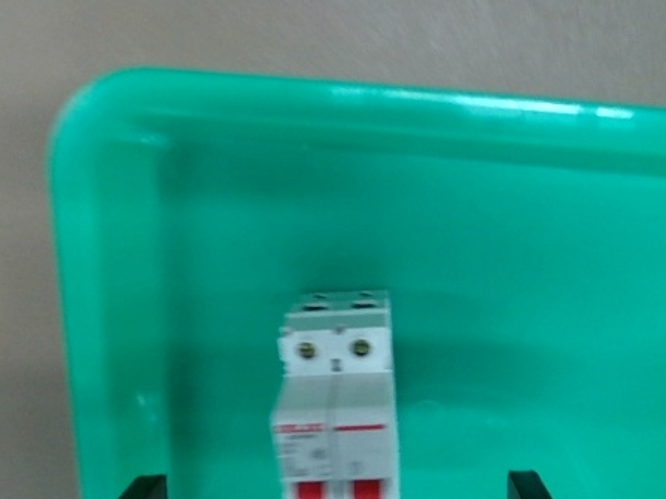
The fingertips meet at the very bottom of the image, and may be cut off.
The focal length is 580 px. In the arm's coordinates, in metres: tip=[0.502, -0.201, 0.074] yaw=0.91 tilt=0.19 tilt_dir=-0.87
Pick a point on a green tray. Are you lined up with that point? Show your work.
Green tray: at (616, 282)
Going straight down, the gripper lands at: (342, 452)
Gap right in the picture ≈ 0.103 m
Gap up in the picture ≈ 0.034 m
Picture right, in the arm's axes = (cos(yaw), sin(yaw)) = (cos(0.91), sin(0.91)) = (0.614, 0.790)
Picture up, in the arm's axes = (-sin(yaw), cos(yaw)) = (-0.790, 0.614)
Move = gap right × picture right + gap up × picture up = 0.103 × (0.614, 0.790) + 0.034 × (-0.790, 0.614) = (0.036, 0.102) m
Target = tip + move = (0.502, -0.201) + (0.036, 0.102) = (0.538, -0.099) m
Length of the move = √(0.036² + 0.102²) = 0.108 m
Lined up (within 0.02 m)? 0.108 ≥ 0.02, so no
